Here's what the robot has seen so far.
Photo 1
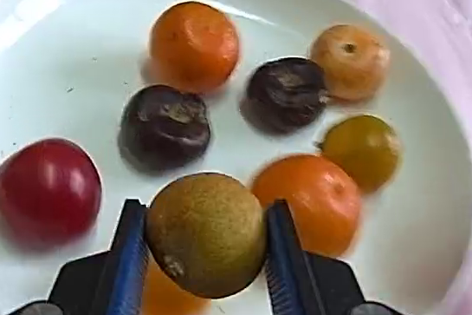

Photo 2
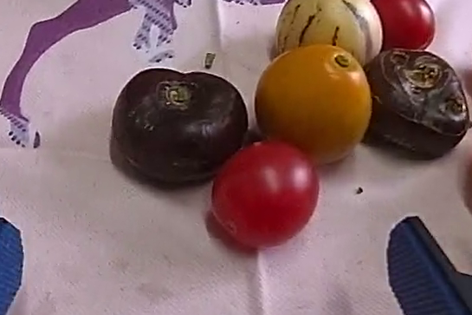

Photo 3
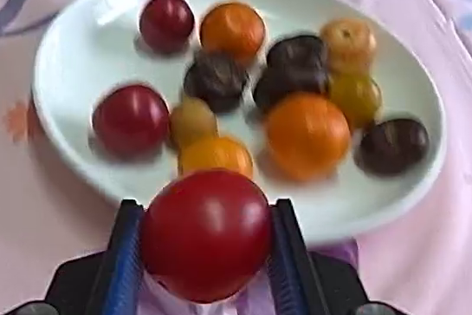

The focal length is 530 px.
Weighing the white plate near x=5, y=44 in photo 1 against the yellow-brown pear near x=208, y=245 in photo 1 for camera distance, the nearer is the yellow-brown pear.
